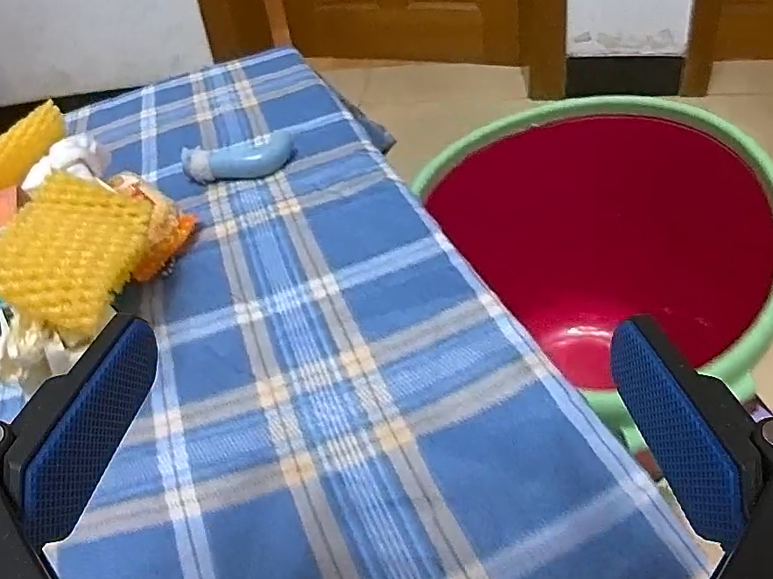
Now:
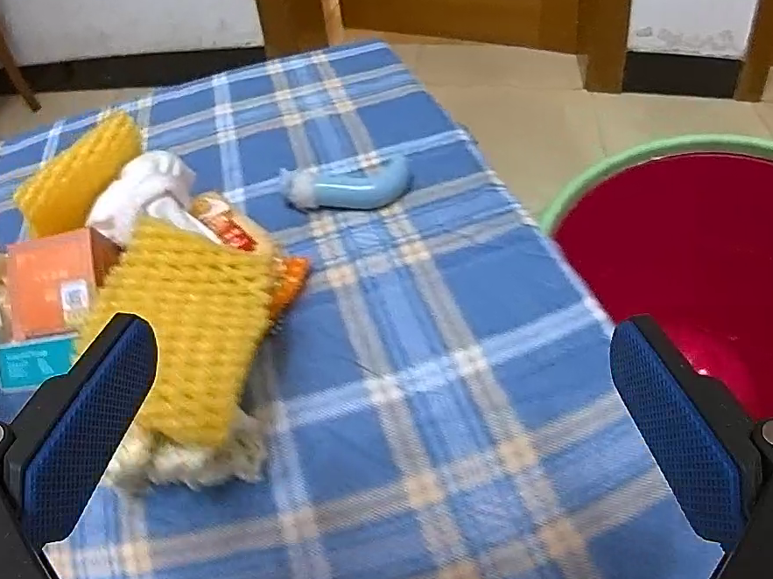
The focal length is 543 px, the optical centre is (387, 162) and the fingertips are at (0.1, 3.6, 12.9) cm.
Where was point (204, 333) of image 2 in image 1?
[88, 247]
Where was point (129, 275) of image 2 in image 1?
[37, 207]
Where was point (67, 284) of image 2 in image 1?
out of view
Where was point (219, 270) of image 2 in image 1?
[109, 208]
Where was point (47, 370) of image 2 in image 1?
out of view
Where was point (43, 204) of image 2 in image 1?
out of view
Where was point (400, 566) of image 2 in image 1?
[247, 456]
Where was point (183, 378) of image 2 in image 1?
[65, 274]
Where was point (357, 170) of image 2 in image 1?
[251, 148]
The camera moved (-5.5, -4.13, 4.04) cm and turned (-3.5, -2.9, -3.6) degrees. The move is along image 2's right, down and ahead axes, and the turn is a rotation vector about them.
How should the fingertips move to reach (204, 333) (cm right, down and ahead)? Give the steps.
Same point in image 1: (88, 247)
Lens distortion: large, but it has little effect on this depth
With the camera's turn undone = (88, 247) rotated by (3.5, 2.9, 3.6) degrees = (121, 194)
Disparity in y = 194 - 333 = -139 px
Pixels from centre = 194 - 162 = 32 px
Depth = (focal length * move down - pixels from centre * move ahead) / disparity = (543 * (-4.13) - 32 * 4.04) / (-139) = (-2242.59 - 129.28) / (-139) = -2371.87 / (-139) = 17.1 cm
Right of the camera: about -6.3 cm
Down from the camera: about 5.8 cm
Offset = (right, down, depth) - fingertips = (-6.3, 5.8, 17.1) - (0.1, 3.6, 12.9) = (-6.4, 2.2, 4.2) cm
Between the fingers? no
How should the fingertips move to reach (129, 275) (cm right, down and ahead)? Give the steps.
Same point in image 1: (37, 207)
Lens distortion: large, but it has little effect on this depth
With the camera's turn undone = (37, 207) rotated by (3.5, 2.9, 3.6) degrees = (74, 152)
Disparity in y = 152 - 275 = -123 px
Pixels from centre = 152 - 162 = -10 px
Depth = (focal length * move down - pixels from centre * move ahead) / disparity = (543 * (-4.13) - (-10) * 4.04) / (-123) = (-2242.59 - (-40.4)) / (-123) = -2202.19 / (-123) = 17.9 cm
Right of the camera: about -9.5 cm
Down from the camera: about 4.1 cm
Offset = (right, down, depth) - fingertips = (-9.5, 4.1, 17.9) - (0.1, 3.6, 12.9) = (-9.6, 0.5, 5.0) cm
Between the fingers? no
